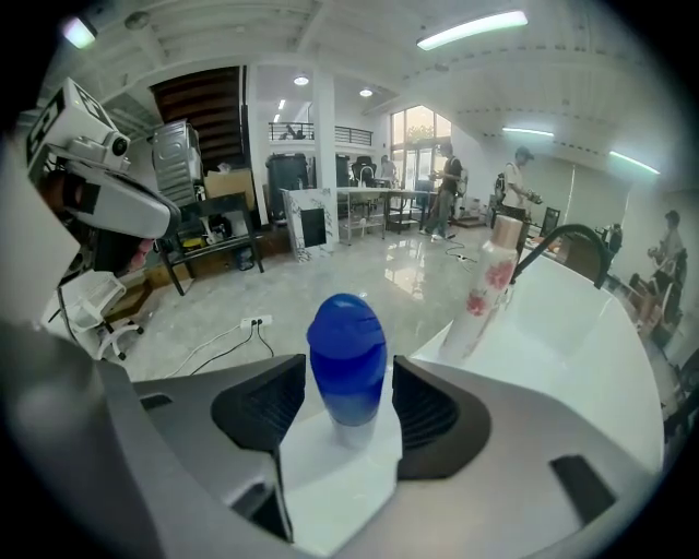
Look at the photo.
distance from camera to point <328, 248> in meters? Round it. 2.1
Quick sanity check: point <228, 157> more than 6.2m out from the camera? Nope
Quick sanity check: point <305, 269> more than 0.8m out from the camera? Yep
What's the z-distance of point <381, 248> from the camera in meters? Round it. 2.3
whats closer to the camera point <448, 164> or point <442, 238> point <448, 164>
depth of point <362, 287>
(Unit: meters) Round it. 1.4
